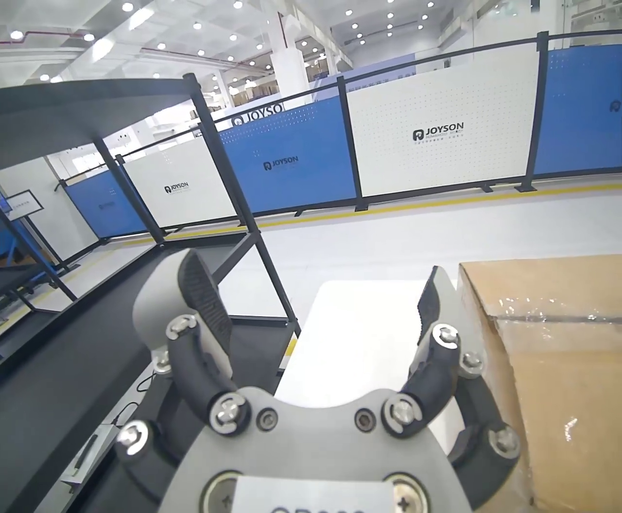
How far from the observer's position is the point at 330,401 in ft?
1.132

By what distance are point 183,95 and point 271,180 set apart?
6.620ft

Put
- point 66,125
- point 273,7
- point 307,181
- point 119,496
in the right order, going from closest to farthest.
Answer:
point 66,125
point 119,496
point 307,181
point 273,7

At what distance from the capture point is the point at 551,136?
1.737 m

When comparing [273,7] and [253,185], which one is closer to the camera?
[253,185]

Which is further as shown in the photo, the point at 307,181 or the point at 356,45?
the point at 356,45

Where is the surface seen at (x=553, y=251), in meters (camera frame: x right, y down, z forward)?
(1.421, -0.030, 1.296)

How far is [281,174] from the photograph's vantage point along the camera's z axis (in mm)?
2329

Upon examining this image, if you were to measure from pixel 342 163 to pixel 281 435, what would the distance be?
2.314 metres

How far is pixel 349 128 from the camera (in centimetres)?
199.0

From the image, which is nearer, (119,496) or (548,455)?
(548,455)

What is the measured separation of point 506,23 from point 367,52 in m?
2.290

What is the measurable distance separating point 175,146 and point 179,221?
2.963 ft

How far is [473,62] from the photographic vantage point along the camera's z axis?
1.587 meters

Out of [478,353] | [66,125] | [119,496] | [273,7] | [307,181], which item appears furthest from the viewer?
[273,7]

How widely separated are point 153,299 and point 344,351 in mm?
381

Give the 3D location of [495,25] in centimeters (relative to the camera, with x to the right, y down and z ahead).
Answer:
(284.8, -366.8, 320.5)

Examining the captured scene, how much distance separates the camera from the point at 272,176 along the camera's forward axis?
2.358 m

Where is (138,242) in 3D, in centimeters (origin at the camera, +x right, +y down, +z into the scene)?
(-234.9, -18.5, 297.8)

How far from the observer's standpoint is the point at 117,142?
3.617m

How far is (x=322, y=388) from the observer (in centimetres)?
36.5

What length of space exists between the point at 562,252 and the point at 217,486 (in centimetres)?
192.0

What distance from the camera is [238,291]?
165.5 centimetres
